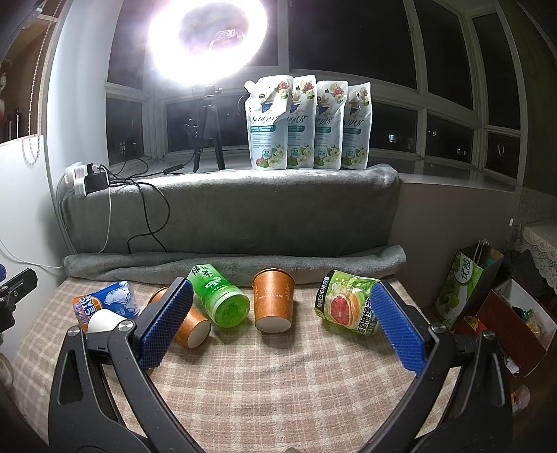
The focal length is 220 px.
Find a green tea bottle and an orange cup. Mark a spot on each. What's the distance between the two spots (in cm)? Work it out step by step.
Green tea bottle: pixel (227, 305), depth: about 27.8 cm
Orange cup: pixel (273, 285), depth: about 30.5 cm
Offset across the image: about 6.9 cm
Depth offset = 30.5 - 27.8 = 2.7 cm
Straight-line distance = sqrt(offset across the image^2 + depth offset^2) = sqrt(6.9^2 + 2.7^2) = 7.4 cm
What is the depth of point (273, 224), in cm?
39.6
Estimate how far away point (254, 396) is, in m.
0.192
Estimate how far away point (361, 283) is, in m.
0.272
